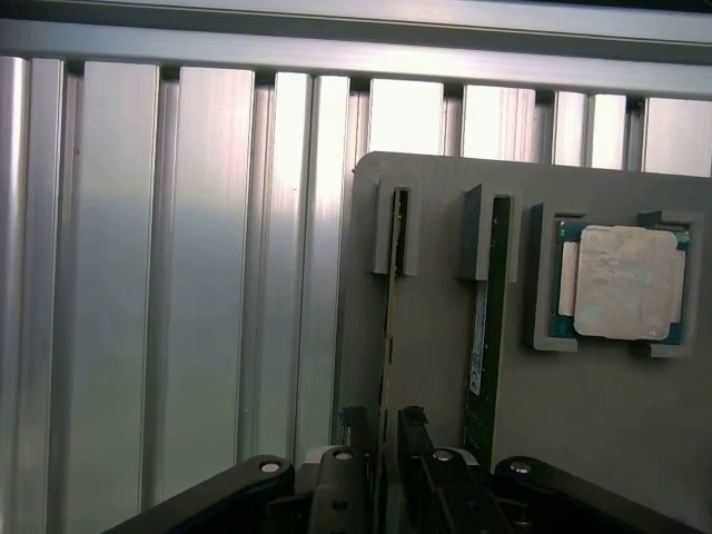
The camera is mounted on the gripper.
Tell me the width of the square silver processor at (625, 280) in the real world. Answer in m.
0.049
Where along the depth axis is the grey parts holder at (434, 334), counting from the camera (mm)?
178
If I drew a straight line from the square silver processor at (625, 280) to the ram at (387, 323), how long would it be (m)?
0.093
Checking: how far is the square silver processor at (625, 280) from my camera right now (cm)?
16.7
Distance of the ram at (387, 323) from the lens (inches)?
6.3
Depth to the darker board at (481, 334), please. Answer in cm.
16.6
